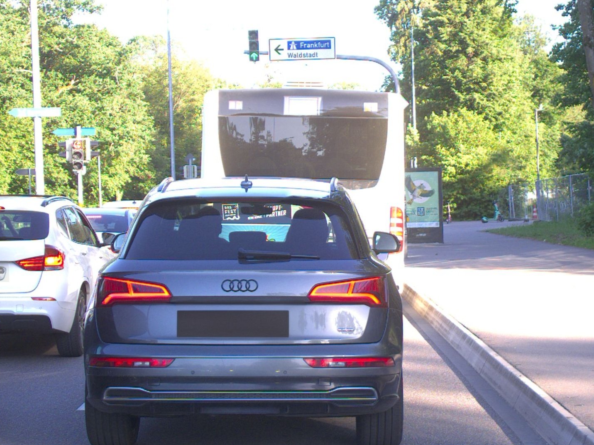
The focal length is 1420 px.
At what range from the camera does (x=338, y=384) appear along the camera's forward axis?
761 cm

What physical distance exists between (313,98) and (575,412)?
8723 millimetres

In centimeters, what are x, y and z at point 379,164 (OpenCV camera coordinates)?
(101, -70, 1727)

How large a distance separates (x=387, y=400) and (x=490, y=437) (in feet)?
5.58

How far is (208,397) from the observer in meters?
7.62

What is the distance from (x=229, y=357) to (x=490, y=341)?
628 centimetres

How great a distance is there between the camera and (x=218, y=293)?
25.2 ft

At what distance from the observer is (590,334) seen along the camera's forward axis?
13730mm

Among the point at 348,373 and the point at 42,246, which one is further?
the point at 42,246

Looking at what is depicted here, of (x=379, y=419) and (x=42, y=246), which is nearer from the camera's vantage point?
(x=379, y=419)

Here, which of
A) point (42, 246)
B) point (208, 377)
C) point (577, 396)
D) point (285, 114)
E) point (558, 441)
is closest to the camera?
point (208, 377)

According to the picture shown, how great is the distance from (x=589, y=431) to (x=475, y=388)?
3.15 meters

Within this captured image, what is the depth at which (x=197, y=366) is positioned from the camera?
7.64 m

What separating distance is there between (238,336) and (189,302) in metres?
0.32

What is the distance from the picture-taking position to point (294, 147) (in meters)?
17.2

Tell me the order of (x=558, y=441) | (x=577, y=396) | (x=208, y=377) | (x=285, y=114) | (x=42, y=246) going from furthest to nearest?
1. (x=285, y=114)
2. (x=42, y=246)
3. (x=577, y=396)
4. (x=558, y=441)
5. (x=208, y=377)

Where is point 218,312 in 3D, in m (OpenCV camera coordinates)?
(-0.42, 0.48, 7.67)

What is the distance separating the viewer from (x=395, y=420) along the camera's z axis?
8.06 metres

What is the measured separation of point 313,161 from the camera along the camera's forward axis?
1720cm

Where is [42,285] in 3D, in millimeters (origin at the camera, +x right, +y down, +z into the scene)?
(-2316, 575, 12983)

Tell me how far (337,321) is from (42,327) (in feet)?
18.9

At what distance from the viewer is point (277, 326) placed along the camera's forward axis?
770cm

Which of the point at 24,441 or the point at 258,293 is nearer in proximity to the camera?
the point at 258,293
